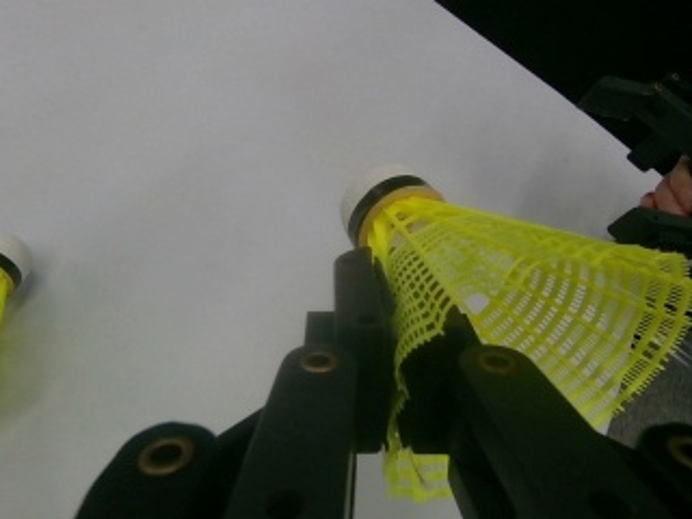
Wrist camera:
estimated depth of the spot at (37,431): 0.198 metres
depth to the spot at (314,308): 0.272 metres
spatial distance the spot at (42,154) to the spot at (386,87): 0.255 metres
distance the spot at (368,409) to the spot at (37,431): 0.187 metres
